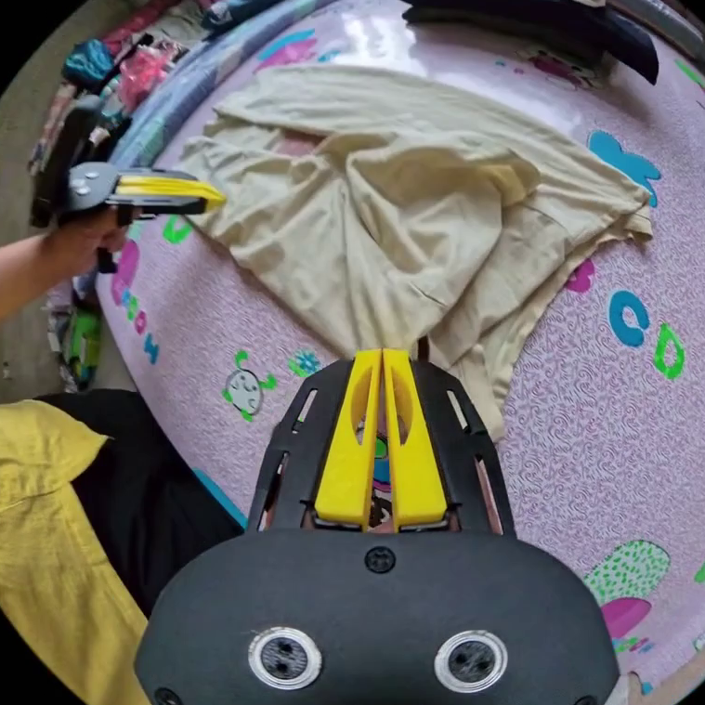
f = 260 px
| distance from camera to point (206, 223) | 0.27 metres. |
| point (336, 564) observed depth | 0.04 metres. |
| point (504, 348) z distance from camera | 0.16 metres. |
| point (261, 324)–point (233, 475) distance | 0.16 metres. |
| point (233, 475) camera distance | 0.24 metres. |
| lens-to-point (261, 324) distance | 0.23 metres. |
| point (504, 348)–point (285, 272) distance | 0.18 metres. |
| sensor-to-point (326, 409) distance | 0.09 metres. |
